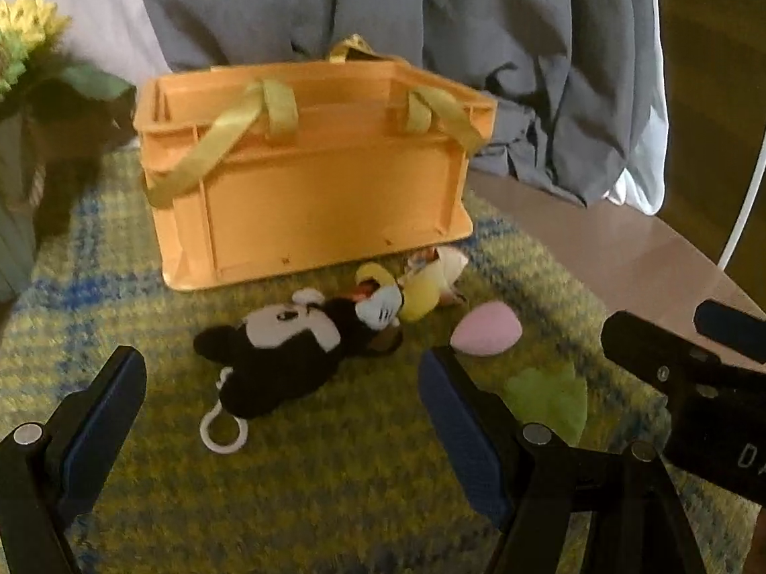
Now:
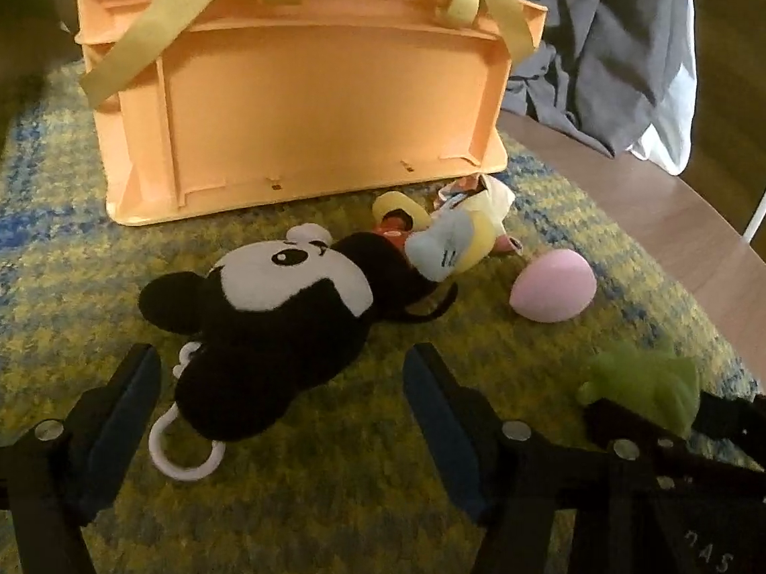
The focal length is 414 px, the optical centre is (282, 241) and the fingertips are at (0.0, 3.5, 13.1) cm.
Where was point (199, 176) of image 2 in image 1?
[230, 255]
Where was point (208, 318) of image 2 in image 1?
[237, 353]
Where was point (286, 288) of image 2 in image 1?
[284, 334]
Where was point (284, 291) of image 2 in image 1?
[283, 336]
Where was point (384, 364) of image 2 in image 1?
[353, 384]
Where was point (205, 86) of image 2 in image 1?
[232, 194]
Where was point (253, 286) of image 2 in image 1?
[265, 333]
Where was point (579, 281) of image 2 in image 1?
[506, 326]
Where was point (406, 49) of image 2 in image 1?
[378, 156]
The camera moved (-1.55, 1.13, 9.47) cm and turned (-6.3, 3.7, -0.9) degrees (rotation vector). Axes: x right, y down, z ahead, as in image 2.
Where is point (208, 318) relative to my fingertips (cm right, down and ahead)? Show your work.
In image 1: (237, 353)
Lens distortion: too large to triangulate
Estimated depth ≈ 13.5 cm
Right of the camera = (x - centre x) × depth / focal length = (208 - 282) × 13.5 / 414 = -2.4 cm
Down from the camera = (y - centre y) × depth / focal length = (318 - 241) × 13.5 / 414 = 2.5 cm
Offset = (right, down, depth) - fingertips = (-2.4, 2.5, 13.5) - (0.0, 3.5, 13.1) = (-2.4, -1.0, 0.4) cm
Would the fingertips close on that exact spot? maybe
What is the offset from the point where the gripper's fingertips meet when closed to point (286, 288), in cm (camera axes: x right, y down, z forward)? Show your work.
In image 1: (284, 334)
Lens distortion: small
Without the rotation = (284, 334) rotated by (6.3, -3.7, 0.9) degrees = (256, 287)
Shift in x = 256 - 286 = -30 px
Pixels from centre = 256 - 282 = -26 px
Depth = (focal length × move right - pixels from centre × move ahead) / shift = (414 × (-1.55) - (-26) × 9.47) / (-30) = (-641.7 - (-246.22)) / (-30) = -395.48 / (-30) = 13.2 cm
Right of the camera = (x - centre x) × depth / focal length = (286 - 282) × 13.2 / 414 = 0.1 cm
Down from the camera = (y - centre y) × depth / focal length = (288 - 241) × 13.2 / 414 = 1.5 cm
Offset = (right, down, depth) - fingertips = (0.1, 1.5, 13.2) - (0.0, 3.5, 13.1) = (0.1, -2.0, 0.1) cm
Would the fingertips close on that exact spot? no
